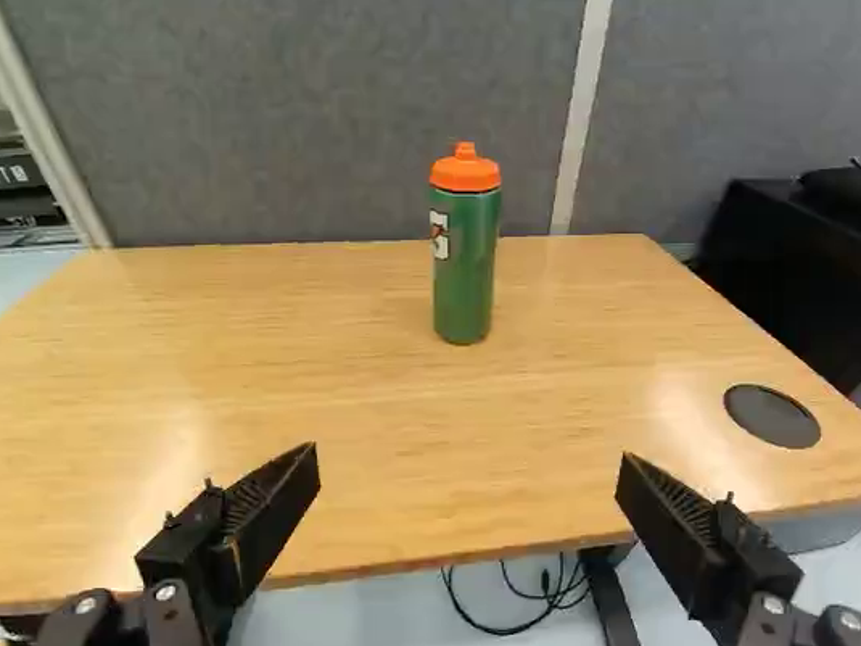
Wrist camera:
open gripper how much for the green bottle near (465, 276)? around 7.1 cm
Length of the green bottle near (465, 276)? around 21.6 cm
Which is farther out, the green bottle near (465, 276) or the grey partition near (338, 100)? the grey partition
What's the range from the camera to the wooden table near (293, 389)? around 41.3 cm
